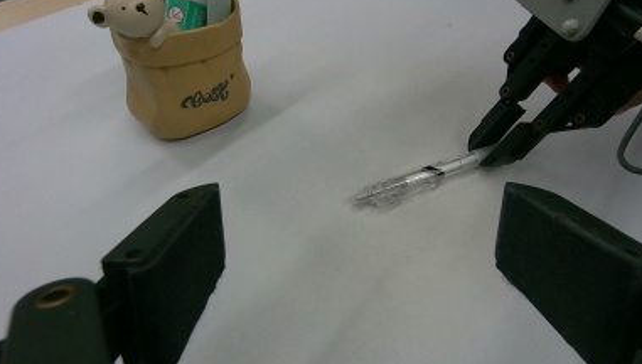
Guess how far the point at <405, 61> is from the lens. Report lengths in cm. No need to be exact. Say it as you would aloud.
thirty-three centimetres

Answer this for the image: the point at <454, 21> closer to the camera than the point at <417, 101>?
no

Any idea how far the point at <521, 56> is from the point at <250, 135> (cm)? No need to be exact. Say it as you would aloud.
nineteen centimetres

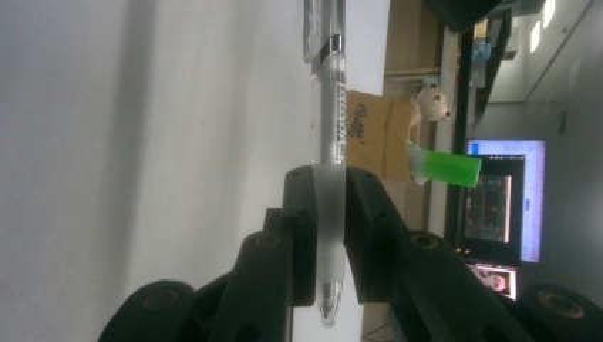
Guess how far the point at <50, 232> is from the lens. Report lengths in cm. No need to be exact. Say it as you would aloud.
nine centimetres

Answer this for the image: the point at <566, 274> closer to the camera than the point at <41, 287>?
no

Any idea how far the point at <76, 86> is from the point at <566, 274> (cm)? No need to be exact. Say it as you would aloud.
three hundred eighty centimetres

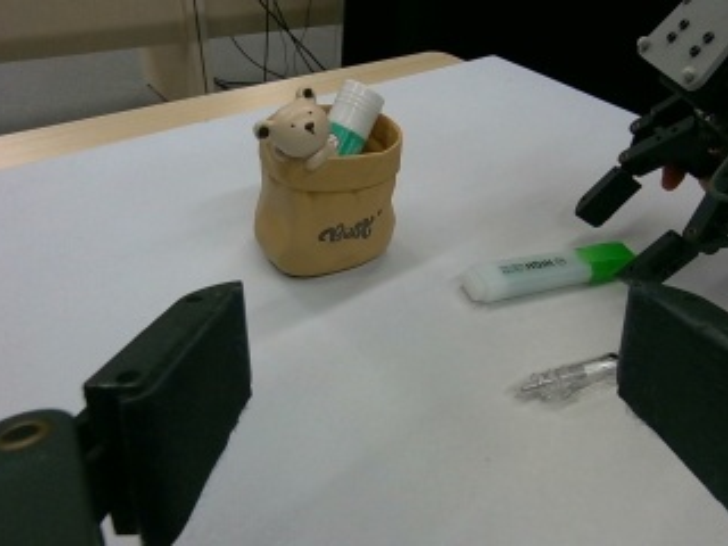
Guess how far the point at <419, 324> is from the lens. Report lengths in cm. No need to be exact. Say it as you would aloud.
twenty-seven centimetres

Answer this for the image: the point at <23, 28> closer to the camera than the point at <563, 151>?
no

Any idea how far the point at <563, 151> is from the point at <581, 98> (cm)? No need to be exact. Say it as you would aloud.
sixteen centimetres

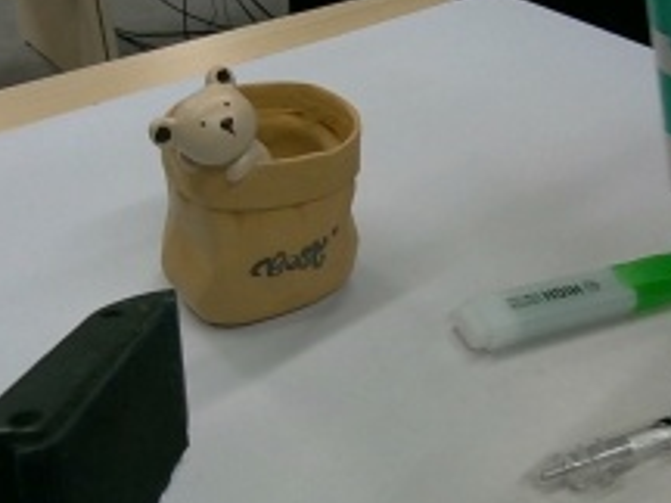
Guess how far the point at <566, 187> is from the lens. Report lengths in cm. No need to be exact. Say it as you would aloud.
thirty-eight centimetres

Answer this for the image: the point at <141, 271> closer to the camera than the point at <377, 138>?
yes

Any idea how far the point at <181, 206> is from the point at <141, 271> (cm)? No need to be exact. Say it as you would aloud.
seven centimetres

